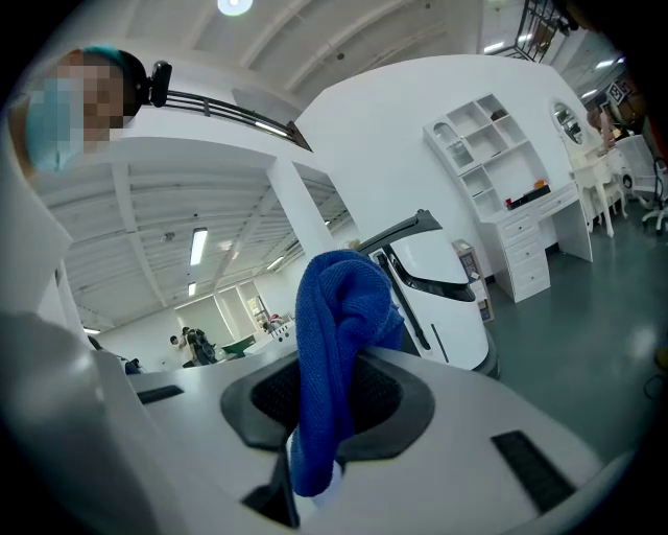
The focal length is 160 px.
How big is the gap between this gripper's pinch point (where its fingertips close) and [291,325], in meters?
3.891

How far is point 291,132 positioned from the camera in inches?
94.44

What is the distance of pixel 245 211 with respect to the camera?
2.483 metres

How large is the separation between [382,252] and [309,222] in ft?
3.030

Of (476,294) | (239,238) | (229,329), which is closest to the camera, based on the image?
(476,294)

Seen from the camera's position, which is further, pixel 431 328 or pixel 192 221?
pixel 192 221

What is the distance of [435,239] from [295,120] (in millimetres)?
3217

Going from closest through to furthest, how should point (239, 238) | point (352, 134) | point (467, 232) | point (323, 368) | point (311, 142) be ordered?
point (323, 368) < point (467, 232) < point (352, 134) < point (311, 142) < point (239, 238)

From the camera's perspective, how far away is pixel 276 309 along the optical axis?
4.965 m

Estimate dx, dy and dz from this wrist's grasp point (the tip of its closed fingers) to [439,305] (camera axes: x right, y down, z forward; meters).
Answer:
(0.493, 0.128, 0.504)

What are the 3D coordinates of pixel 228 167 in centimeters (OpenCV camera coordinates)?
(-121.8, -115.4, 150.1)

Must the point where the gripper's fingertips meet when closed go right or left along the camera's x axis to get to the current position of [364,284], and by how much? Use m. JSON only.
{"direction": "right", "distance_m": 0.028}

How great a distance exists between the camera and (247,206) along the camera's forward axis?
7.832 ft

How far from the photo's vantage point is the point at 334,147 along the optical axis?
2038 mm

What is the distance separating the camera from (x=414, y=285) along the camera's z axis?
652 mm

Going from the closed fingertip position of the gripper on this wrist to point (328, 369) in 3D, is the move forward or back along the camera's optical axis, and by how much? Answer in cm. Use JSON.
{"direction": "back", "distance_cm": 3.1}

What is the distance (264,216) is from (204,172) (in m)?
1.300

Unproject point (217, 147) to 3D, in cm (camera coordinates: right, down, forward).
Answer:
(-96.6, -100.1, 98.7)

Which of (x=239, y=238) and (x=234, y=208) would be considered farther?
(x=239, y=238)

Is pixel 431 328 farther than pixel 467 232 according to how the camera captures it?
No

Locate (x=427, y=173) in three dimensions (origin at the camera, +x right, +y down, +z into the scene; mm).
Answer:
(1111, -1049, 1504)

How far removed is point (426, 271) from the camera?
2.079 feet

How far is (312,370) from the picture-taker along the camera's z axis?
0.238 feet

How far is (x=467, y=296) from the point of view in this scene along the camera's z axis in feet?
1.924

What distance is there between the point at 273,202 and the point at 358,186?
1.301 metres

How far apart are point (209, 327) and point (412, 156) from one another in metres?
6.440

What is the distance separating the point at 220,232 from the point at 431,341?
3360 millimetres
